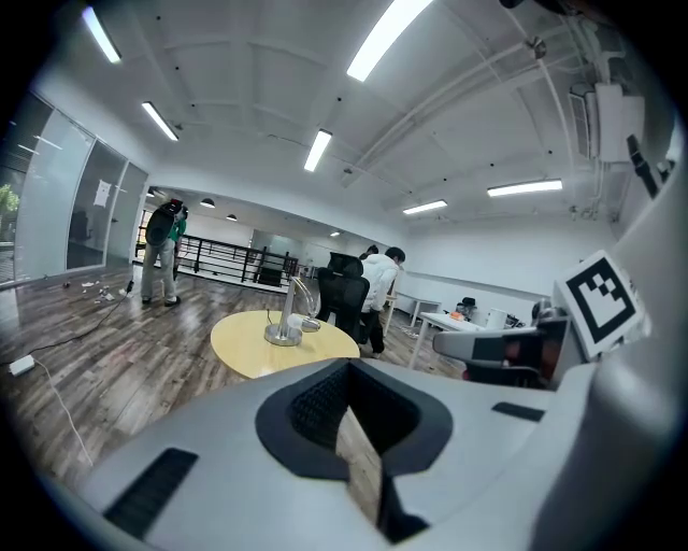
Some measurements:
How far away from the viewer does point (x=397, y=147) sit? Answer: It's 256.0 cm away.
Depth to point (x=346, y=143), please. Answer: 285.2 cm, roughly.
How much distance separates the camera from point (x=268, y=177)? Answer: About 360.1 cm.
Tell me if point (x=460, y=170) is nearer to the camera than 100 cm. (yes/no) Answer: No.
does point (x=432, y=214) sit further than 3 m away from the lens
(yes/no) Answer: Yes.
